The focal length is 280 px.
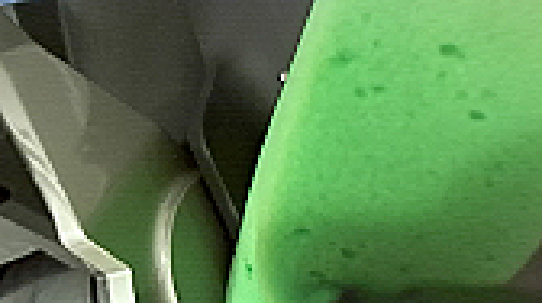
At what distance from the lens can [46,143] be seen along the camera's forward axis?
11.7 cm

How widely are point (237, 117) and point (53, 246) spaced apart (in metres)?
0.109

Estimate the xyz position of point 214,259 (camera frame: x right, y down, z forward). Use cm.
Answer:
(-2.5, 5.5, 14.5)

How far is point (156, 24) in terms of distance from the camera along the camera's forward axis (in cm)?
24.8

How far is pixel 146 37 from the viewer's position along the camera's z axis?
25.5 centimetres

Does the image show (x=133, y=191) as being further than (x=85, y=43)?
No

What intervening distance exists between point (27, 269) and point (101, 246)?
0.111m

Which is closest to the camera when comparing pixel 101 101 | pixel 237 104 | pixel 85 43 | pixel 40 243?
pixel 40 243

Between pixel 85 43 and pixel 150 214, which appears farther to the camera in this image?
pixel 85 43

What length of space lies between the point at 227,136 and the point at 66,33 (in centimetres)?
29.0

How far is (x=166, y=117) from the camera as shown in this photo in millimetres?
245

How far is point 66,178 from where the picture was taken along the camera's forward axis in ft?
0.372

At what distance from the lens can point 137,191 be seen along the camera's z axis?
130mm

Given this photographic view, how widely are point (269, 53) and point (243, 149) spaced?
0.063m

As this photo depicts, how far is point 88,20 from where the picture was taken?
30.2 centimetres

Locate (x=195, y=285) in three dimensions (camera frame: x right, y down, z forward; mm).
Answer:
(-32, 61, 130)

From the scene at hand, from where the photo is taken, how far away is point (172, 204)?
0.453ft

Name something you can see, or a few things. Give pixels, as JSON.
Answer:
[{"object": "sponge", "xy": [404, 146]}]
